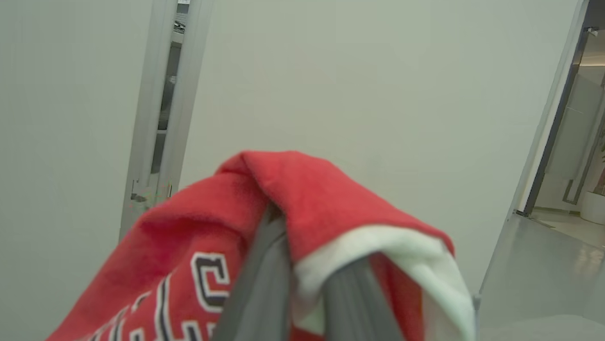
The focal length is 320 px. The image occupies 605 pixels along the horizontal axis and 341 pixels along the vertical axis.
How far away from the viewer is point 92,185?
514 millimetres

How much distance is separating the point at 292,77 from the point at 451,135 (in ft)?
1.522

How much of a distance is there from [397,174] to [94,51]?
662 millimetres

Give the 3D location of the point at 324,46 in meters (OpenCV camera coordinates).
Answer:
(0.044, -0.243, 0.607)

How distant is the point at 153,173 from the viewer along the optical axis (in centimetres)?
55.2

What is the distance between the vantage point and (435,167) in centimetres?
82.1

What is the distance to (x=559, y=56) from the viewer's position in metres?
0.909

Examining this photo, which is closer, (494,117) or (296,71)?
(296,71)

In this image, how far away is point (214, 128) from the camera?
22.41 inches

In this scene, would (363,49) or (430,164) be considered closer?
(363,49)

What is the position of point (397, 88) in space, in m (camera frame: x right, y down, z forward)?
(0.213, -0.184, 0.703)

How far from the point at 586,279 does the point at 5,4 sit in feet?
10.360

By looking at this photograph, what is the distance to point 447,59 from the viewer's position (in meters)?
0.739

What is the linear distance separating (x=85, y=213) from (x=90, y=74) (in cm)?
23.1

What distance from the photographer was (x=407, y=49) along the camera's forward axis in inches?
27.01

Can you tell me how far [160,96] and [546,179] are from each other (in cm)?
444.3

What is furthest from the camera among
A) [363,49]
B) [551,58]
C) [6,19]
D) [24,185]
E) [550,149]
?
[550,149]

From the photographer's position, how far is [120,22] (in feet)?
1.521

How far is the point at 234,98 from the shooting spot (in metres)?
0.568

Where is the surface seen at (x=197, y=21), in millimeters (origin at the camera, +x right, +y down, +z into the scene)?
(-177, -250, 509)

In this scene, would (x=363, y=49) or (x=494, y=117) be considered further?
(x=494, y=117)

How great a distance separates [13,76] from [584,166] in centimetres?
501.3

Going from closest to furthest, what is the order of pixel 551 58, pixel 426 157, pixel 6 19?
1. pixel 6 19
2. pixel 426 157
3. pixel 551 58
